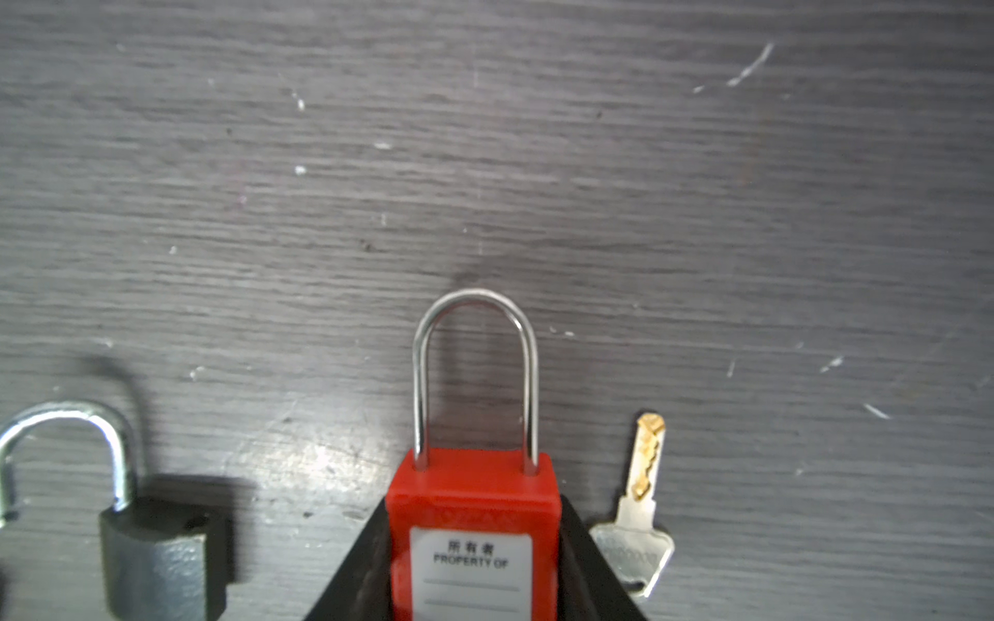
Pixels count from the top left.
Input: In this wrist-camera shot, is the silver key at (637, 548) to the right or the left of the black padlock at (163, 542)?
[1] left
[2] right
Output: 2
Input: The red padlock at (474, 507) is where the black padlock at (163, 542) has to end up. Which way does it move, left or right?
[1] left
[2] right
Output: 2
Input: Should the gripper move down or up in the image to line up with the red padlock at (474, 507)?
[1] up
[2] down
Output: 1
